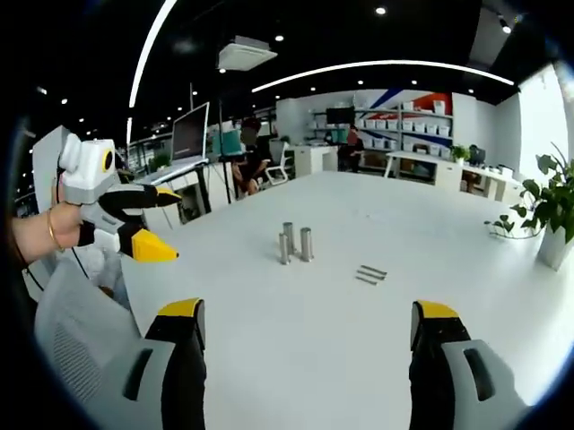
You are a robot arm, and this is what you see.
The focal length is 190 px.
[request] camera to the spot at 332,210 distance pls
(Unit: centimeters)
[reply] Depth: 58.7 cm.
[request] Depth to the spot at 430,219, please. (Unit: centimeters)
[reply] Around 48.9 cm.
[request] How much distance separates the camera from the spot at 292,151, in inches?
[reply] Estimated at 149.1 in.
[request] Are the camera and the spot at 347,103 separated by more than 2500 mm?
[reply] Yes
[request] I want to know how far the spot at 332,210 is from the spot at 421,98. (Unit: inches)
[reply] Straight line: 221.3 in.
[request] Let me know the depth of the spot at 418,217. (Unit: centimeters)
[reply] Roughly 51.2 cm.
